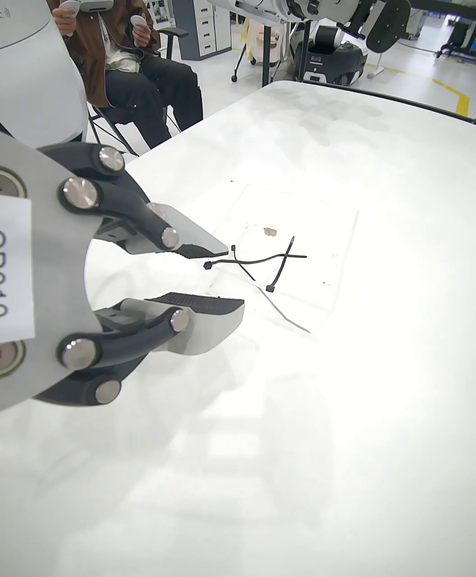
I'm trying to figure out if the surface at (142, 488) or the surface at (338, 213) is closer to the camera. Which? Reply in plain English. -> The surface at (142, 488) is nearer.
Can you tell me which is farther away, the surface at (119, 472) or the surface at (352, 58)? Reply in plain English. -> The surface at (352, 58) is the farther one.
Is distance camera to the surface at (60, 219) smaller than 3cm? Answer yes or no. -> no
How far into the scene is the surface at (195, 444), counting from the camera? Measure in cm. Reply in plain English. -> Its depth is about 12.8cm.
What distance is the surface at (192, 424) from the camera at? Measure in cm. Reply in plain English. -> Depth: 13.5cm.
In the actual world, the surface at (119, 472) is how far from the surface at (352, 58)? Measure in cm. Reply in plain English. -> Just about 246.9cm.
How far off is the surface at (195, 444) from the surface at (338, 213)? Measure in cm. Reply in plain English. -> approx 24.0cm
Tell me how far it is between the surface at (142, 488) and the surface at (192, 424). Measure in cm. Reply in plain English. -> Estimated: 4.3cm.
